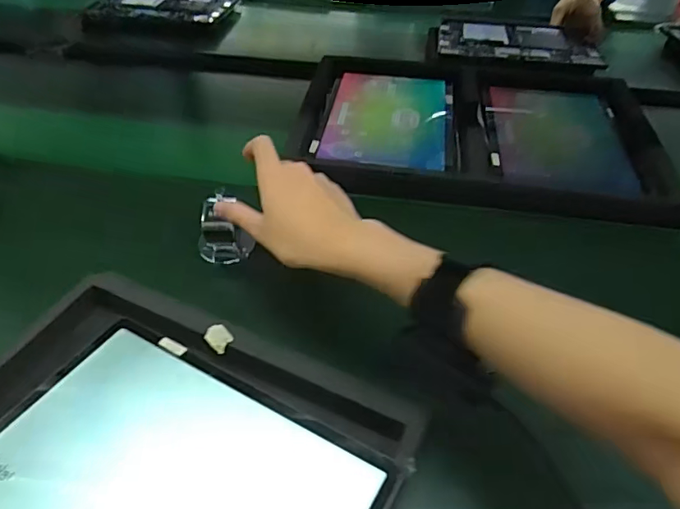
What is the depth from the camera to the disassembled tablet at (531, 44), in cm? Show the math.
Opposite edges: (435, 45), (601, 55)
Real size across the view ≈ 29.2 cm
Size in the image = √((601 - 435)² + (55 - 45)²) = 166 px
Focal length ≈ 500 px
Depth = focal length · real size / size in the image = 500 · 29.2 / 166 = 88.0 cm
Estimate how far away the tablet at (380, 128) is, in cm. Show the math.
Opposite edges: (308, 145), (450, 158)
Real size across the view ≈ 19.1 cm
Size in the image = √((450 - 308)² + (158 - 145)²) = 143 px
Depth = focal length · real size / size in the image = 500 · 19.1 / 143 = 66.8 cm
